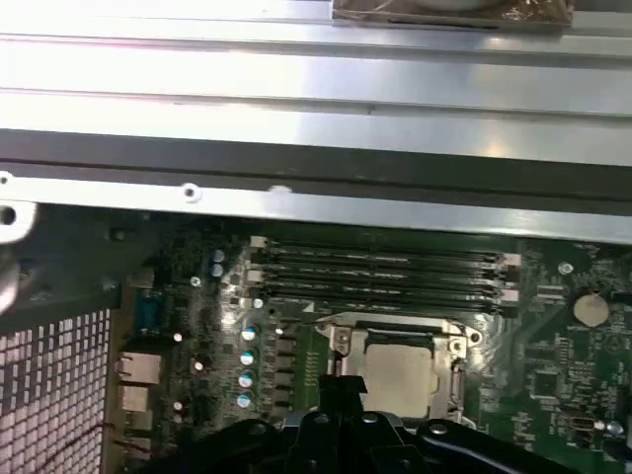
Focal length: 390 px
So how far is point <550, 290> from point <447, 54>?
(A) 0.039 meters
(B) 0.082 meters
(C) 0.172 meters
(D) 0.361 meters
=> (C) 0.172 meters
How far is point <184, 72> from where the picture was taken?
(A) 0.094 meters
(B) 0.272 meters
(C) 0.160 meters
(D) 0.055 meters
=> (B) 0.272 meters
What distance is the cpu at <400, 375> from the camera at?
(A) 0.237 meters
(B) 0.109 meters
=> (A) 0.237 meters
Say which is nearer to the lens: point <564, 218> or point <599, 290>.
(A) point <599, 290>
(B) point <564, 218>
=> (B) point <564, 218>
